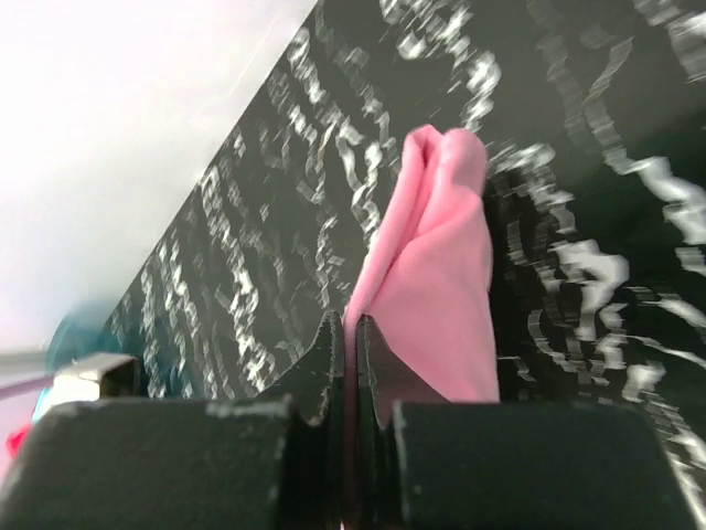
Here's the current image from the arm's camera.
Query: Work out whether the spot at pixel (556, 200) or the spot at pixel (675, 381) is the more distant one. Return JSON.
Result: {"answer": "spot at pixel (556, 200)"}
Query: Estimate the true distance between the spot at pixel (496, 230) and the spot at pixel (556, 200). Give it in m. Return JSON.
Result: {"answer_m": 0.041}
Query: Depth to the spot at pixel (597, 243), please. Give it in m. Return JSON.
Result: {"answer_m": 0.243}
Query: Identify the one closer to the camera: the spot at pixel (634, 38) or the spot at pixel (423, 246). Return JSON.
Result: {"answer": "spot at pixel (423, 246)"}
